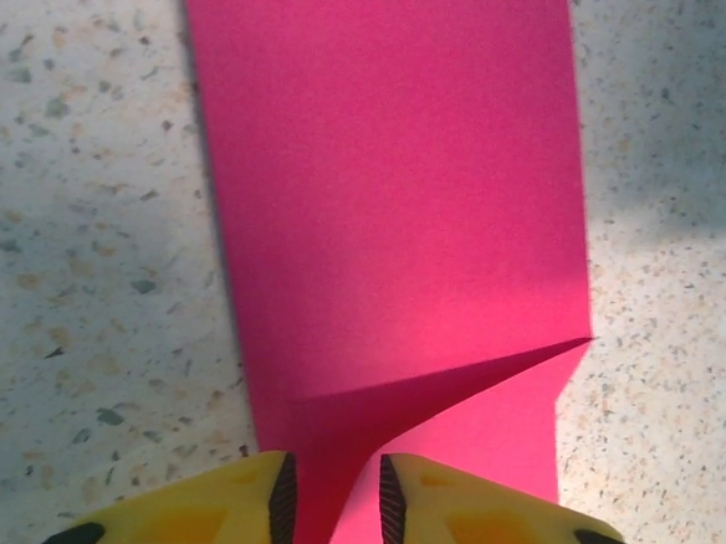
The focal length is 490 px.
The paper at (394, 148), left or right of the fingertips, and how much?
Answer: right by 1.3 centimeters
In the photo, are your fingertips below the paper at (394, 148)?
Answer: yes
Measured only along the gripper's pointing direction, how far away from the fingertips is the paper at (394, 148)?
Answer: 5.2 centimeters
